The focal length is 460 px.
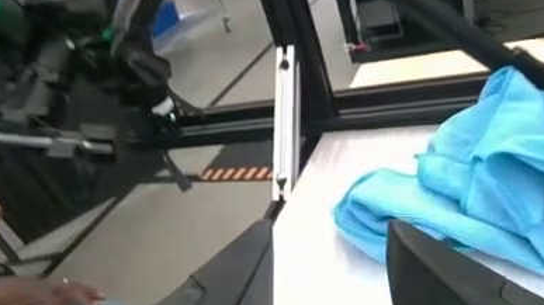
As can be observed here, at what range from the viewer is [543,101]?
1.155ft

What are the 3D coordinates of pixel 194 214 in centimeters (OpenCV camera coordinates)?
(-34.0, 27.5, 202.8)

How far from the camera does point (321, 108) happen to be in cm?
49.1

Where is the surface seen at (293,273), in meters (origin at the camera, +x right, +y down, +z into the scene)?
(0.016, 0.090, 0.336)

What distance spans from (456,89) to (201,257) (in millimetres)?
1443

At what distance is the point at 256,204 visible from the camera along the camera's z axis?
1.936 meters

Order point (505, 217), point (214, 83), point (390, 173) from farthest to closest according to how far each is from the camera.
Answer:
point (214, 83)
point (390, 173)
point (505, 217)

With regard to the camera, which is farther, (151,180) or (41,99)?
(151,180)

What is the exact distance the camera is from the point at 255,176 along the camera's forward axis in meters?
2.157

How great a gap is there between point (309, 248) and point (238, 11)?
4900mm

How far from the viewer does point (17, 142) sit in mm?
448

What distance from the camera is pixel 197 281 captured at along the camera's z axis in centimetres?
7.3

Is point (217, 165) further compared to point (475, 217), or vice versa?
point (217, 165)

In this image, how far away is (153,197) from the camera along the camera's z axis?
229.0cm

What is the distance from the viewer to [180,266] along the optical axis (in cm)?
174.7

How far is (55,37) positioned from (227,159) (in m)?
1.903

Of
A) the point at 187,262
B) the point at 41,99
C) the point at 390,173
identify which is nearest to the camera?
the point at 390,173

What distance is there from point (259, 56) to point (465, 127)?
10.528ft

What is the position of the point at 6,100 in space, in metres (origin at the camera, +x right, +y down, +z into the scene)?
(-0.257, -0.050, 0.448)

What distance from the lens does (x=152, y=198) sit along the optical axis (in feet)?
7.483

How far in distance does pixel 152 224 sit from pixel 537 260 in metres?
1.956

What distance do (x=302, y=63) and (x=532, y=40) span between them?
0.296 meters

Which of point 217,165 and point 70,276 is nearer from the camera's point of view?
point 70,276
